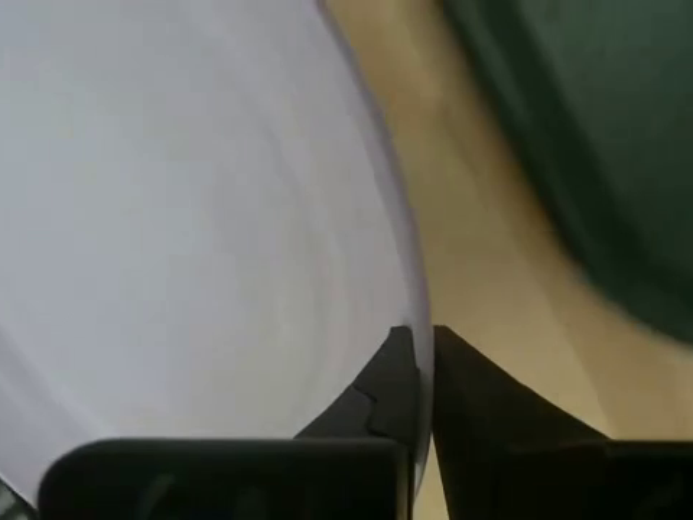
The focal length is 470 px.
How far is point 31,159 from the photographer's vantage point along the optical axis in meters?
0.173

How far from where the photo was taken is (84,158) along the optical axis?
166mm

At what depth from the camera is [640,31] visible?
14.1 centimetres

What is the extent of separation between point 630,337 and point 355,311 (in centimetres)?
10.6

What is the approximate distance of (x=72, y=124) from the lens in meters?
0.162

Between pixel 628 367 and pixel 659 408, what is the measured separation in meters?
0.019

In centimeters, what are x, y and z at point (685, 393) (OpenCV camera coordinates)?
(12.3, 4.8, 16.1)

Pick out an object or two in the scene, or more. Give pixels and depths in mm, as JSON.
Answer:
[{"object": "tray", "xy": [677, 159], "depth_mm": 145}]

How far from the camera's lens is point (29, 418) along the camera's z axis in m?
0.195

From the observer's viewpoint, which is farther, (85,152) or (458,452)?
(85,152)

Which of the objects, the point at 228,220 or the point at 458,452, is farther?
the point at 228,220

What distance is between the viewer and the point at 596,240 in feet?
0.492

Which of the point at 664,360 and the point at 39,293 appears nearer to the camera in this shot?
the point at 664,360

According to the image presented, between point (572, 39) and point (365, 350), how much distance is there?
0.120 m

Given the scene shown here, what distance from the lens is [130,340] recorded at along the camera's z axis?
0.180 metres

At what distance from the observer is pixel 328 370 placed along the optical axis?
5.75 inches

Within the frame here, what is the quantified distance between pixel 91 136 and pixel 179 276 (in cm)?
5.5

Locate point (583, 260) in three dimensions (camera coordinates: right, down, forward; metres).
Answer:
(0.079, 0.000, 0.150)
